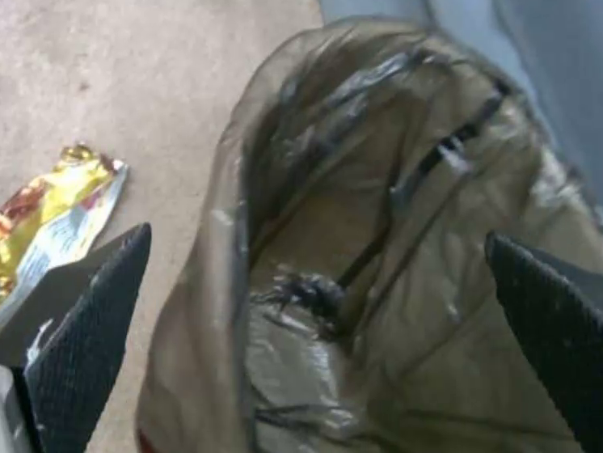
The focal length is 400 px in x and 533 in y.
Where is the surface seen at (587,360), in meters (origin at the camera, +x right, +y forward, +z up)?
(0.058, 0.086, -0.021)

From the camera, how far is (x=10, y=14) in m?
0.377

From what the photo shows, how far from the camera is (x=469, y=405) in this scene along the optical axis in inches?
11.81

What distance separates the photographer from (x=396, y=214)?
30.8cm

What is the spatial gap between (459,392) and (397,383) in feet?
0.182

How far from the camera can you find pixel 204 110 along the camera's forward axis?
0.461m

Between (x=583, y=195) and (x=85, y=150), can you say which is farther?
(x=85, y=150)

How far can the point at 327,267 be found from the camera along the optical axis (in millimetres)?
359

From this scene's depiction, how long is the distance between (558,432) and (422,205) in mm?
133

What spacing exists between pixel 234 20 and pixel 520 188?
406mm

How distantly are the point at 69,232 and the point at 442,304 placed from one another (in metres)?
0.306

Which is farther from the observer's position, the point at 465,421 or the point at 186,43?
the point at 186,43

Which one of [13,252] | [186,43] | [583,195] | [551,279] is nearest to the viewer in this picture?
[551,279]

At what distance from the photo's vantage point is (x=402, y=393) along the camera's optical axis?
13.58 inches

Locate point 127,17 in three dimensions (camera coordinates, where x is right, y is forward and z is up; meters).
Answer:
(-0.203, 0.448, 0.183)

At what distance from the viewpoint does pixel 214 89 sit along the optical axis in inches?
18.85

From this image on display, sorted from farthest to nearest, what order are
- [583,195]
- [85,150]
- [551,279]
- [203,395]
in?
1. [85,150]
2. [583,195]
3. [203,395]
4. [551,279]

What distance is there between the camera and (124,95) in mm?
413

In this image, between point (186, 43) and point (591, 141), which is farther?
point (186, 43)

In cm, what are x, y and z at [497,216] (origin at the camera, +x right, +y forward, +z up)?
(12.7, 27.0, 0.5)

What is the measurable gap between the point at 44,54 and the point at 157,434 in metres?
0.350

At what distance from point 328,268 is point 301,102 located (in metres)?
0.179

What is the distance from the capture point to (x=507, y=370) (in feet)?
0.912
